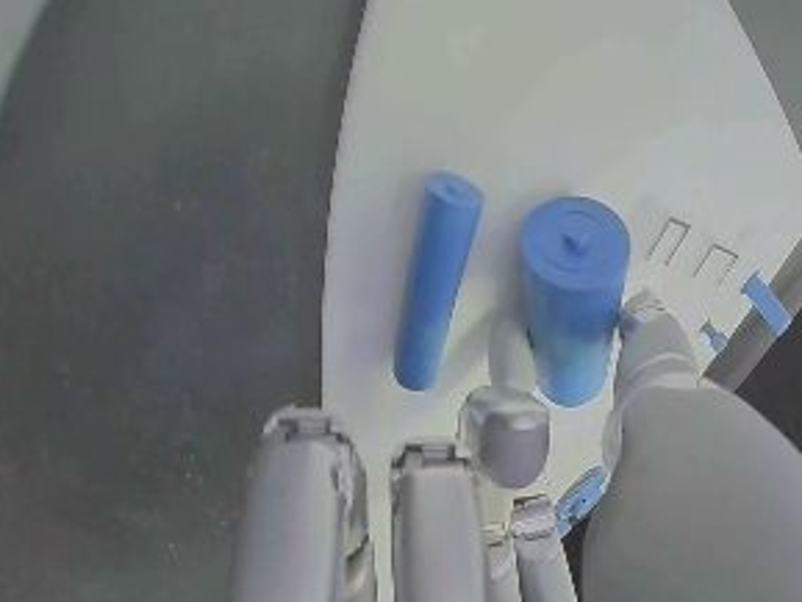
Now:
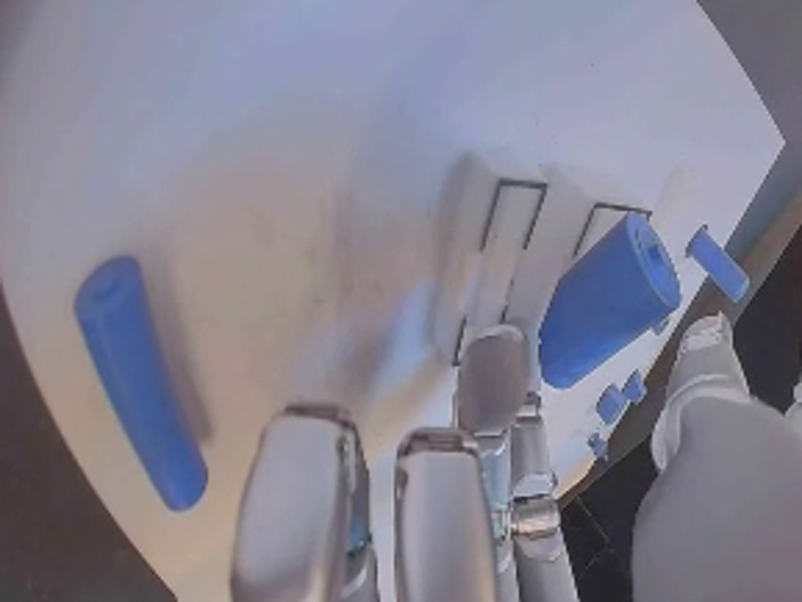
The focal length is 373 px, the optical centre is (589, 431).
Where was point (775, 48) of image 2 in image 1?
out of view
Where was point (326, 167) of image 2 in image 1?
[583, 173]
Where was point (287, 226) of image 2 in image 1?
[551, 201]
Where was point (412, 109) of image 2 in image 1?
[633, 154]
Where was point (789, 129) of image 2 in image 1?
out of view
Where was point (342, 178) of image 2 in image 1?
[588, 184]
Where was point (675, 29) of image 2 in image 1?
[768, 125]
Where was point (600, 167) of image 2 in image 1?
[708, 215]
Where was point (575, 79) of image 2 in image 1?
[711, 154]
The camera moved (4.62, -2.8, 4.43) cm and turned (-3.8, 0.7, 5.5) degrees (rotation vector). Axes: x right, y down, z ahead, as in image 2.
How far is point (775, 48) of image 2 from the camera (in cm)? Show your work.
In image 1: out of view, so can't triangulate
Depth ≈ 15.4 cm
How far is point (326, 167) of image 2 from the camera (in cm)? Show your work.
In image 1: (583, 173)
Lens distortion: too large to triangulate
Depth ≈ 6.0 cm
